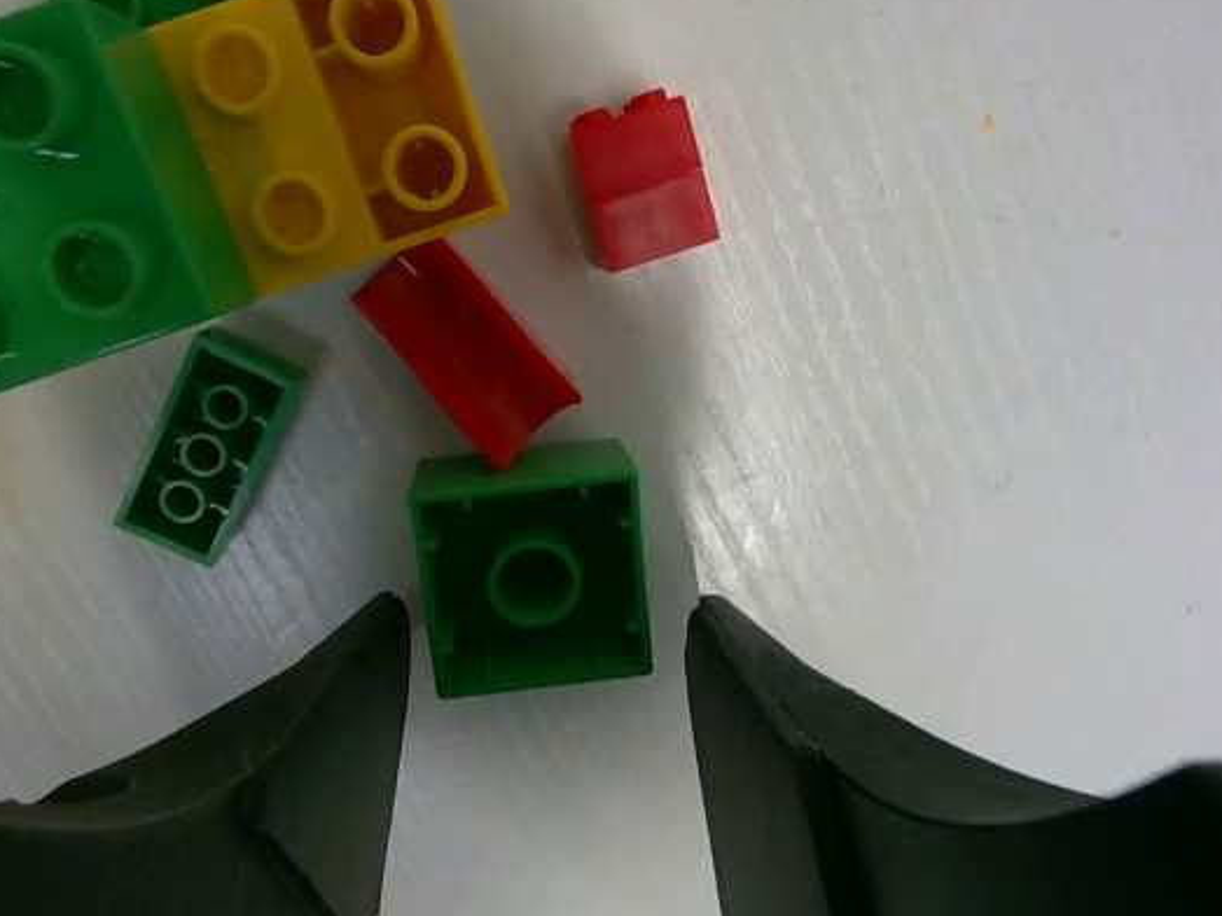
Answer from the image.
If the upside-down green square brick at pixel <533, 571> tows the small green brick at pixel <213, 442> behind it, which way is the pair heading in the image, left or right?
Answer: right
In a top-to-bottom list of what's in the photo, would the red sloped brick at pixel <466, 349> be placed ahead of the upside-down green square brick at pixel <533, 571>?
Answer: yes
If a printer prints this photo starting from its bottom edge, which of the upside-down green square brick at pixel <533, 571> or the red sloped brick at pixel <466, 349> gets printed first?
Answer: the upside-down green square brick
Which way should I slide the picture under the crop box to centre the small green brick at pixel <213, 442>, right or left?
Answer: right
